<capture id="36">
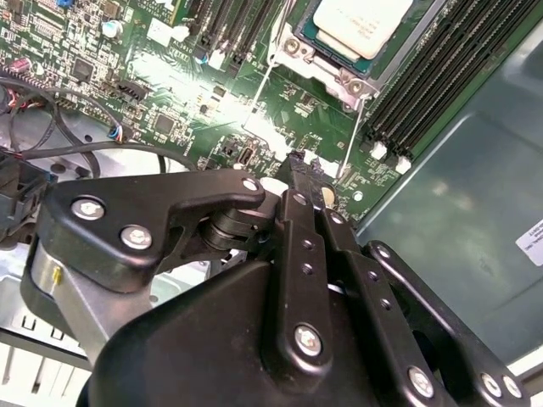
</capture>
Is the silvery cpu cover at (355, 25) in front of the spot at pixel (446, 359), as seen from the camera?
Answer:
No.
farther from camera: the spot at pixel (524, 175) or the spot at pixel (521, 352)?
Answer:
spot at pixel (524, 175)
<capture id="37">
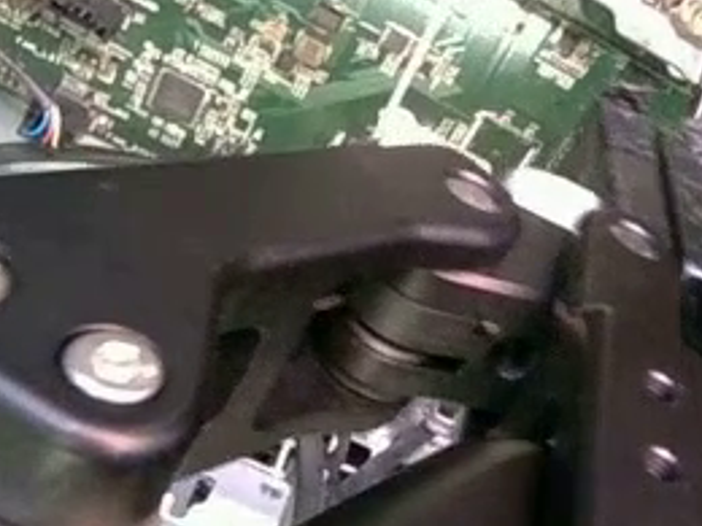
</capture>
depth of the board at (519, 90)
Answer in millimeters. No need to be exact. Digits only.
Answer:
254
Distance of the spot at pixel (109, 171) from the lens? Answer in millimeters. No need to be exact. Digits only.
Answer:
93
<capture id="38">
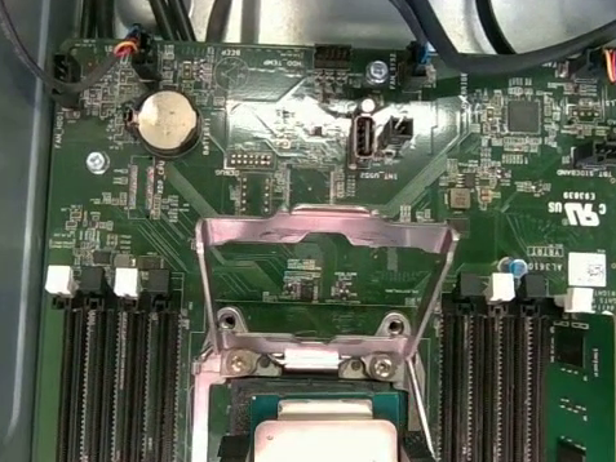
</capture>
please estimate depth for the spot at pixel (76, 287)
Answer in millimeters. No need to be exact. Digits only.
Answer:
157
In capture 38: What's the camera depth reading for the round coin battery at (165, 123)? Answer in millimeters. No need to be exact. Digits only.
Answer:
168
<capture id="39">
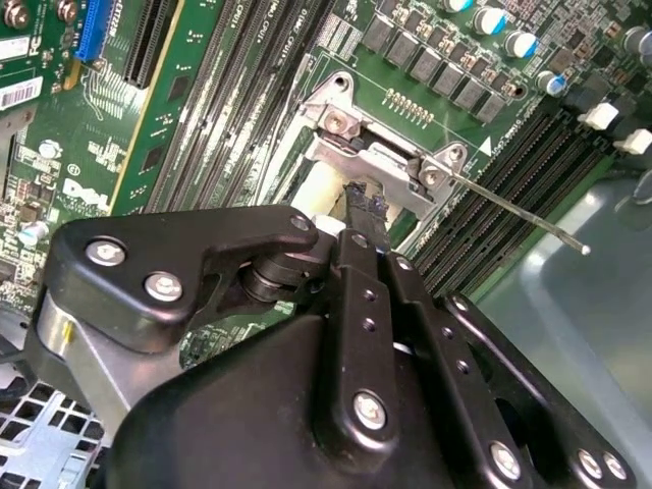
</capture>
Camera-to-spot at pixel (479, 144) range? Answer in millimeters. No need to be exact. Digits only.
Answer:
166
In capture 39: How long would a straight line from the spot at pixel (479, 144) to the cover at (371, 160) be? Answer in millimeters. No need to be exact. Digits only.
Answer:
49
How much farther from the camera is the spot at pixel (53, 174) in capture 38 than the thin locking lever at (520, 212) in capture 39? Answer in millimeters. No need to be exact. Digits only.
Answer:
44
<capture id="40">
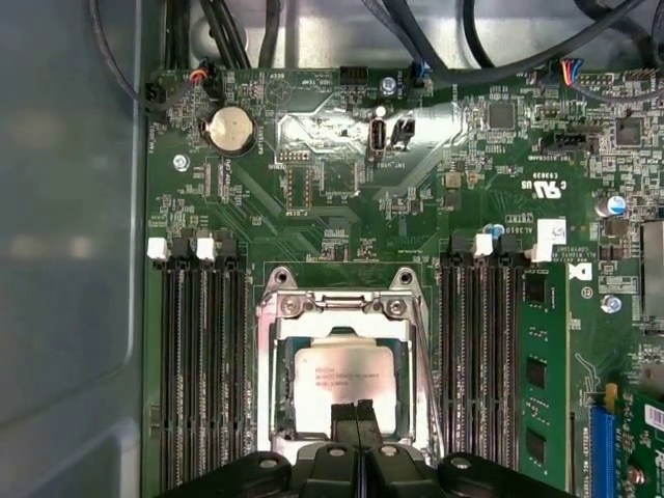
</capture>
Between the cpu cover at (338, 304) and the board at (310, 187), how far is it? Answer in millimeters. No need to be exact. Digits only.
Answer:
54
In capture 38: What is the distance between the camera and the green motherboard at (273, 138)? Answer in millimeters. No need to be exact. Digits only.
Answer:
176
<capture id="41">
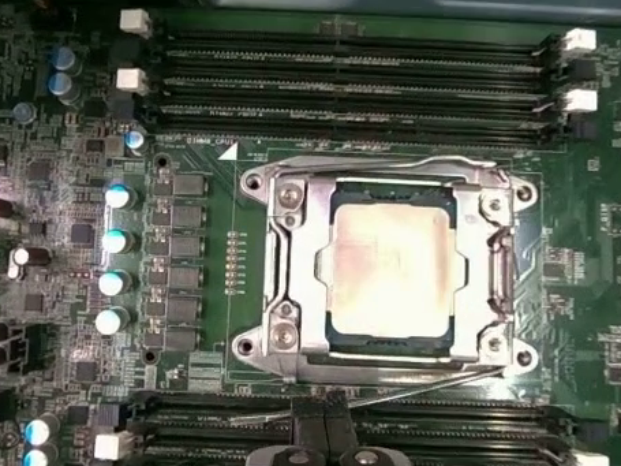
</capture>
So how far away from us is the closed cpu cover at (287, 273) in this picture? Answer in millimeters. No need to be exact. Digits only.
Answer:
181
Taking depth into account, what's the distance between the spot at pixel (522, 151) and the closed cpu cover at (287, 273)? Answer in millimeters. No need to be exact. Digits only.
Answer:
93
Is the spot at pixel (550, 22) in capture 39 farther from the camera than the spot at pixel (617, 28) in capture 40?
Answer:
No.
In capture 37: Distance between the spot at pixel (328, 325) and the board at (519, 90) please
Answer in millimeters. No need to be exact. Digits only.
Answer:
157
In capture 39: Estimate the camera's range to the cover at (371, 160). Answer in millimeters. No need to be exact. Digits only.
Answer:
154
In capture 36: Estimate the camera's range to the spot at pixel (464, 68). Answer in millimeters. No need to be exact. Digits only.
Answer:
200
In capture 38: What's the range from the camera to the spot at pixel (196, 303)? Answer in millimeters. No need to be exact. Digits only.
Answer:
169
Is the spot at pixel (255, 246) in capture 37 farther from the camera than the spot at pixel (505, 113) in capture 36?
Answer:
No.
